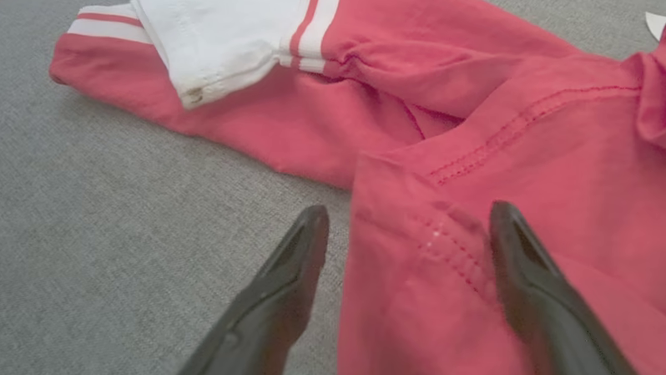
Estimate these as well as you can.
nearest to cam (the garment @ 618,183|pixel 19,76) - the garment @ 618,183
relative depth pixel 58,320 wrt pixel 507,282 - 79 millimeters
viewer distance to pixel 608,188 - 97 millimeters
pixel 20,74 distance from lens - 257 millimeters
pixel 532,252 camera range - 82 millimeters
camera-to-pixel 566,230 distance - 95 millimeters
